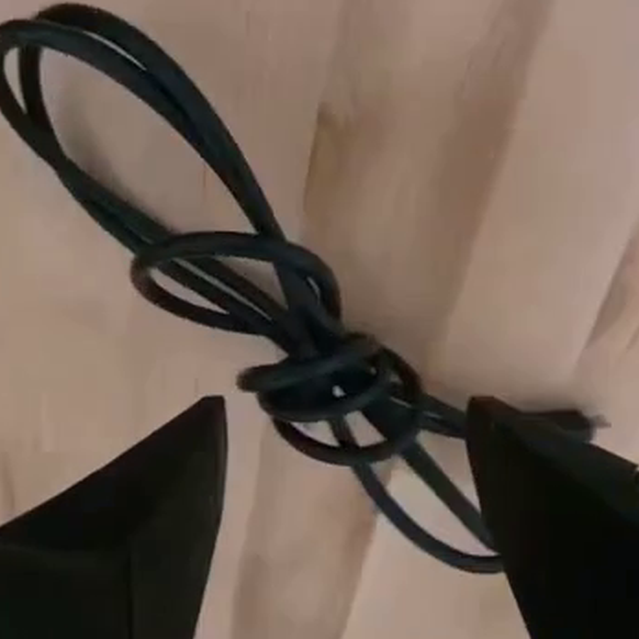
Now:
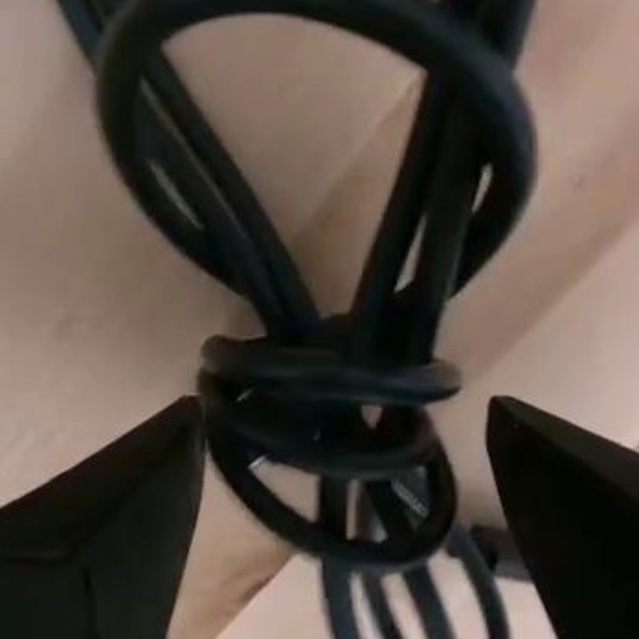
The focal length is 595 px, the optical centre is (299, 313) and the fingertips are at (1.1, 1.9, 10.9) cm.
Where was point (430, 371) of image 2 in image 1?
[353, 345]
